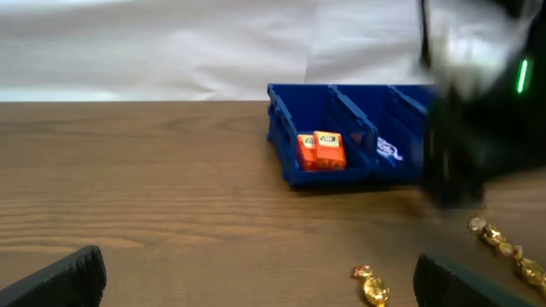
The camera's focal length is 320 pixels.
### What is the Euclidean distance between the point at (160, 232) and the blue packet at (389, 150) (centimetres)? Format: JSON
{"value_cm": 33.1}

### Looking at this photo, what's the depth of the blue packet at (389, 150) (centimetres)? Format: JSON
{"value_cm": 47.1}

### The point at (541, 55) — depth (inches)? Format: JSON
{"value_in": 7.4}

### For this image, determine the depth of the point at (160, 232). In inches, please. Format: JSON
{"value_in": 12.6}

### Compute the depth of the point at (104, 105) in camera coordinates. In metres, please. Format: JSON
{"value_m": 0.551}

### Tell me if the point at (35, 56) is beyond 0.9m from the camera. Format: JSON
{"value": false}

